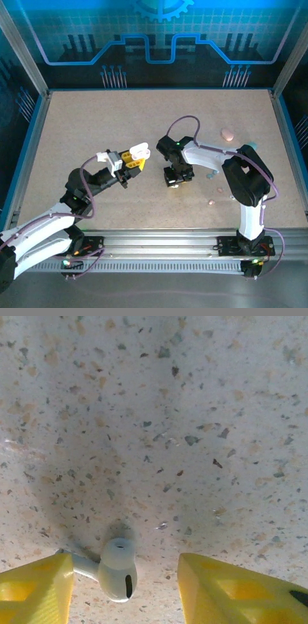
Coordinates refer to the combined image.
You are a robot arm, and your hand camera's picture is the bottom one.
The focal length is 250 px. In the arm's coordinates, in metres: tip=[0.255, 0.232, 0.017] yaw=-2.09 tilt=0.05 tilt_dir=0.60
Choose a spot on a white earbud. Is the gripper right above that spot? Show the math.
White earbud: at (117, 569)
Going straight down, the gripper lands at: (125, 565)
Gap right in the picture ≈ -0.003 m
Gap up in the picture ≈ -0.001 m
Picture right, in the arm's axes = (cos(yaw), sin(yaw)) = (cos(-2.09), sin(-2.09)) = (-0.496, -0.868)
Picture up, in the arm's axes = (-sin(yaw), cos(yaw)) = (0.868, -0.496)
Move = gap right * picture right + gap up * picture up = -0.003 * (-0.496, -0.868) + (-0.001) * (0.868, -0.496) = (0.001, 0.003) m
New position = tip + move = (0.255, 0.232) + (0.001, 0.003) = (0.256, 0.235) m
Length of the move = sqrt(0.001^2 + 0.003^2) = 0.003 m
Lined up (within 0.02 m)? 0.003 < 0.02, so yes
